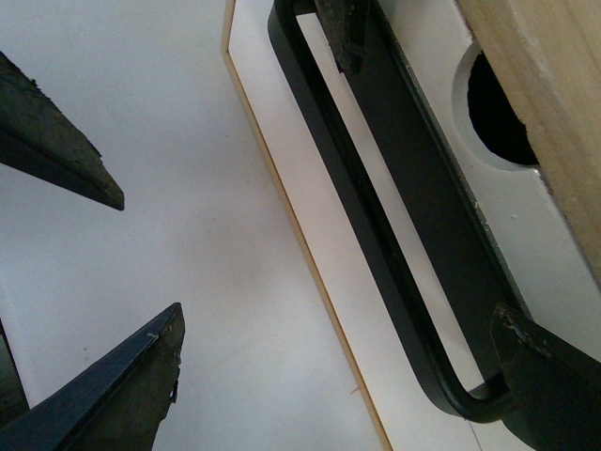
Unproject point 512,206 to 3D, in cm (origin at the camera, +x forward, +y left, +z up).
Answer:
(11.3, -6.4, 0.7)

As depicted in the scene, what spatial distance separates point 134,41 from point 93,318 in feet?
0.687

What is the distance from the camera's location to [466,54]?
11.2 cm

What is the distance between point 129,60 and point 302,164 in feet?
0.543

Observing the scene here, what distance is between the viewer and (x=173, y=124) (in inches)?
11.08

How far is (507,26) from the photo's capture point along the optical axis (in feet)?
0.319

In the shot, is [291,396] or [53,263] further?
[291,396]

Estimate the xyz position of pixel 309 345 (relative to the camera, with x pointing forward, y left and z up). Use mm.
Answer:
(271, -6, -84)

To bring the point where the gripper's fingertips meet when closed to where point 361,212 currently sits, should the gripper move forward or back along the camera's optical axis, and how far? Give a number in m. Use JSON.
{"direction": "forward", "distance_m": 0.021}

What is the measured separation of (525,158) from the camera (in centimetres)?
11.3

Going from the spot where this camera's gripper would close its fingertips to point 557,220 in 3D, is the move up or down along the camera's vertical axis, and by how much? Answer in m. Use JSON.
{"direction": "up", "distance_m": 0.025}

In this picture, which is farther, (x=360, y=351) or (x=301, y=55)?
(x=360, y=351)

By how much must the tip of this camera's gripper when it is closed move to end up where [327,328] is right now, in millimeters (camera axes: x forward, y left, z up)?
(178, -12, -51)

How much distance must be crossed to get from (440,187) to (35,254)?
241 mm

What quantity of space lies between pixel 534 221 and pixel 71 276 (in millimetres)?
251

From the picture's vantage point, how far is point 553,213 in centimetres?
10.2

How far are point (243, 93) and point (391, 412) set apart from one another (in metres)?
0.253

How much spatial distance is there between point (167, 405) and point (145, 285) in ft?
0.564

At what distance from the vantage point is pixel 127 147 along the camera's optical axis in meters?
0.267

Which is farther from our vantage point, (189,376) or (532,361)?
(189,376)

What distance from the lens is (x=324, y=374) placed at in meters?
0.269

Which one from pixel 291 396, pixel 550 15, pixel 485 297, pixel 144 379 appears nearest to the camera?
pixel 144 379

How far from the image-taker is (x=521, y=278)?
11.7 cm

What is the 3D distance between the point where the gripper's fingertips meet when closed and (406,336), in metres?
0.034

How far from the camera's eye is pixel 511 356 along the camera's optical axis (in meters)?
0.092

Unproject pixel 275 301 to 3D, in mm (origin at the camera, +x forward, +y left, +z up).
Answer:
(272, 18, -52)

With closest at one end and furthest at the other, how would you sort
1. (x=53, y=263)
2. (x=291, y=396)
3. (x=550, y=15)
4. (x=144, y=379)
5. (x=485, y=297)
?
(x=144, y=379)
(x=550, y=15)
(x=485, y=297)
(x=53, y=263)
(x=291, y=396)
